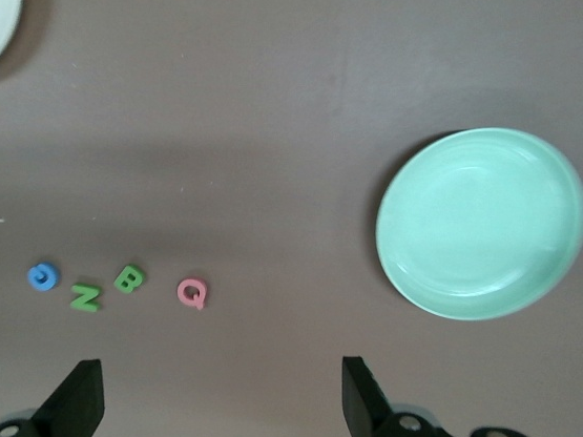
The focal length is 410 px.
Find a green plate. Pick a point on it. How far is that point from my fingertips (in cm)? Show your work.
Where the fingertips would meet: pixel (222, 365), depth ≈ 16.4 cm
Green plate: pixel (479, 231), depth ≈ 42.4 cm
Ahead = object depth - fingertip depth = 42.4 - 16.4 = 26.0 cm
Right of the fingertips ≈ 25.3 cm
Down from the fingertips ≈ -4.4 cm
Straight-line distance = √(ahead² + right² + down²) = √(26.0² + 25.3² + (-4.4)²) = 36.5 cm
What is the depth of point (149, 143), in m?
0.43
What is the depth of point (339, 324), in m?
0.46
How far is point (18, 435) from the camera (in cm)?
10.2
